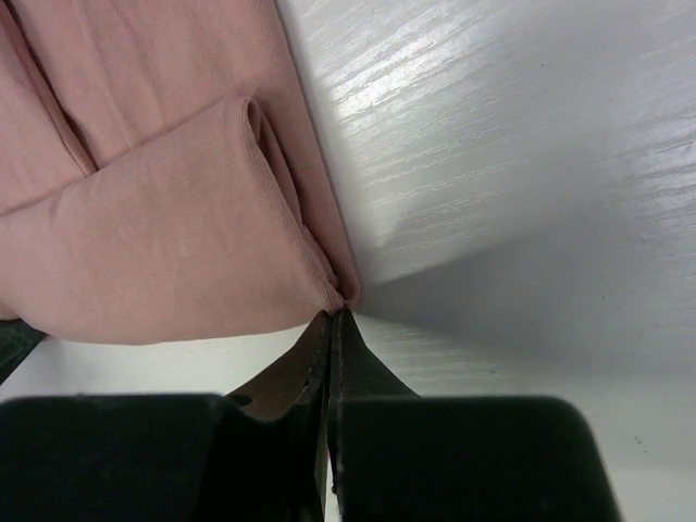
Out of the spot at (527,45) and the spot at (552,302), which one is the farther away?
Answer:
The spot at (552,302) is the farther one.
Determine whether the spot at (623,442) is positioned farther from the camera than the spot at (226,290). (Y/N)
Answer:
N
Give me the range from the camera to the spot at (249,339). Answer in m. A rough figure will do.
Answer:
The spot at (249,339) sits about 0.19 meters away.
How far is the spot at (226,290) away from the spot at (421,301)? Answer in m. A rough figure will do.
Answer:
~0.07 meters
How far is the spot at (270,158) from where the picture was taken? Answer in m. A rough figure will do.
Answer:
Maybe 0.14 meters.
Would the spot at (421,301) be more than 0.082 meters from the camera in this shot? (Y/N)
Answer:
Y
